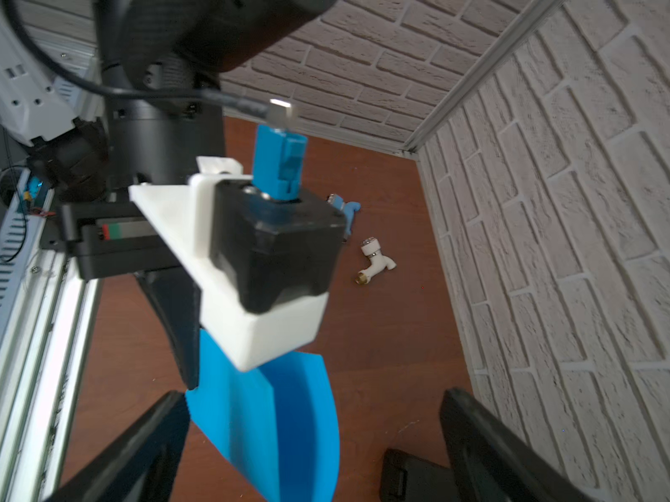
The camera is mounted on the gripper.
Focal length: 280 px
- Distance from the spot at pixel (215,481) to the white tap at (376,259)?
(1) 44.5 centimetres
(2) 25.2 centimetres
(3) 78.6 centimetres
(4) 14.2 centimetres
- 1
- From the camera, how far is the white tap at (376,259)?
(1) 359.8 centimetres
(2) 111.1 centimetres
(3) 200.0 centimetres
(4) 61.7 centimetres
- 4
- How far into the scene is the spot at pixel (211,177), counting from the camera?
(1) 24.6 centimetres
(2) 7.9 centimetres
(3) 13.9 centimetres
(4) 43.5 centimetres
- 2
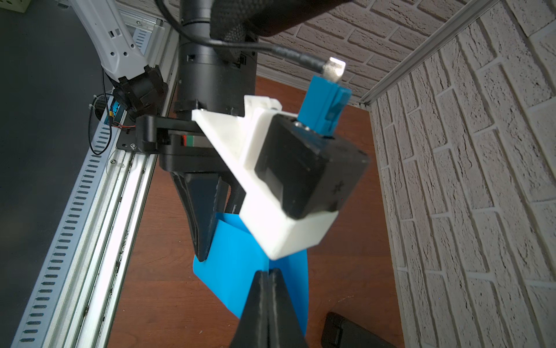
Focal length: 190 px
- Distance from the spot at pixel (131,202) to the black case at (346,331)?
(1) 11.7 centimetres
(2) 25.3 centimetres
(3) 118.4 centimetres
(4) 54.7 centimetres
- 4
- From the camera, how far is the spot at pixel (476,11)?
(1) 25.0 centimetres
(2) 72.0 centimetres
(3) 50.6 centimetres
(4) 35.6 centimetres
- 3
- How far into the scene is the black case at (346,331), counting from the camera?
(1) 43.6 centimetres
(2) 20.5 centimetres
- 1
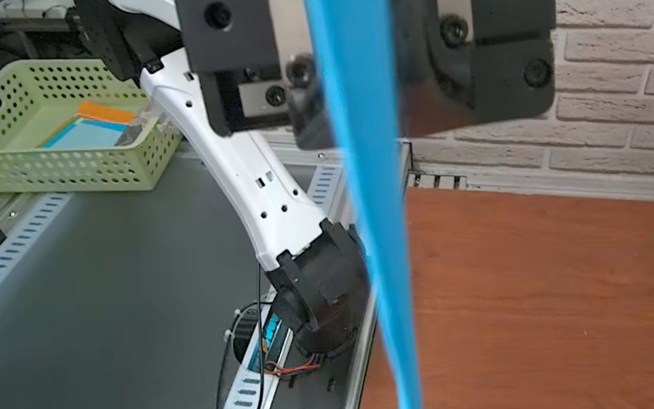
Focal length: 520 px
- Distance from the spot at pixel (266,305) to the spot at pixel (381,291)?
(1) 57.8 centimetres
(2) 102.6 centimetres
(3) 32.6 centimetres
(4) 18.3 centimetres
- 1
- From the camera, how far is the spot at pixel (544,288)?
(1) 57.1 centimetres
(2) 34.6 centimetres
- 1
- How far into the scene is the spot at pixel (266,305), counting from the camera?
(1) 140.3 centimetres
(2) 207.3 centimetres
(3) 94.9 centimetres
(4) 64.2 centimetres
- 4
